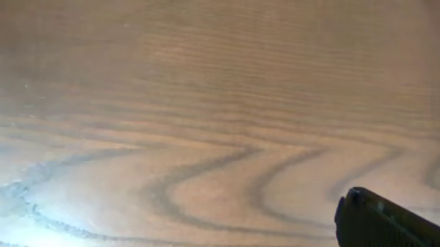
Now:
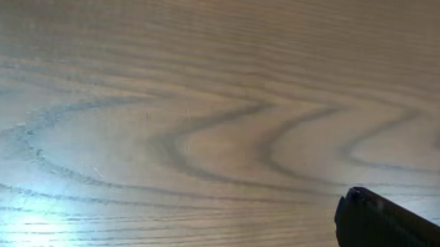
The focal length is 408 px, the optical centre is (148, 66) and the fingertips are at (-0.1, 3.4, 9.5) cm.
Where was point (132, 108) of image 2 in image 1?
[123, 160]
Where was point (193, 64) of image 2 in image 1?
[179, 114]
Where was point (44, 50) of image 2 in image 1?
[38, 108]
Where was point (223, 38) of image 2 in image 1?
[206, 88]
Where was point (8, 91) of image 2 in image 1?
[4, 149]
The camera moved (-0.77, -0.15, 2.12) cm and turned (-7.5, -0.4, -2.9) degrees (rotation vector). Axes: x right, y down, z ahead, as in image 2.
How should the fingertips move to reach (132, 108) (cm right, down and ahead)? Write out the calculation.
Same point in image 1: (123, 160)
Lens distortion: small
Corrected for the turn = (123, 160) rotated by (7.5, 0.4, 2.9) degrees = (123, 104)
Parallax in x = 123 − 132 = -9 px, too small to triangulate
Depth ≈ 31.3 cm
Right of the camera = (x − centre x) × depth / focal length = (132 − 148) × 31.3 / 408 = -1.2 cm
Down from the camera = (y − centre y) × depth / focal length = (108 − 66) × 31.3 / 408 = 3.2 cm
Offset = (right, down, depth) − fingertips = (-1.2, 3.2, 31.3) − (-0.1, 3.4, 9.5) = (-1.1, -0.2, 21.8) cm
Is that point where the fingertips would close? no
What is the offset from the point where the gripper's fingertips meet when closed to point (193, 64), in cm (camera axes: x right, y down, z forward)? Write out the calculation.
Same point in image 1: (179, 114)
Lens distortion: small
Corrected for the turn = (179, 114) rotated by (7.5, 0.4, 2.9) degrees = (181, 62)
Parallax in x = 181 − 193 = -12 px
Pixels from centre = 181 − 148 = 33 px
Depth = (focal length × move right − pixels from centre × move ahead) / parallax = (408 × (-0.77) − 33 × 2.12) / (-12) = (-314.16 − 69.96) / (-12) = -384.12 / (-12) = 32.0 cm
Right of the camera = (x − centre x) × depth / focal length = (193 − 148) × 32.0 / 408 = 3.5 cm
Down from the camera = (y − centre y) × depth / focal length = (64 − 66) × 32.0 / 408 = -0.2 cm
Offset = (right, down, depth) − fingertips = (3.5, -0.2, 32.0) − (-0.1, 3.4, 9.5) = (3.6, -3.6, 22.5) cm
Is that point where the fingertips would close? no
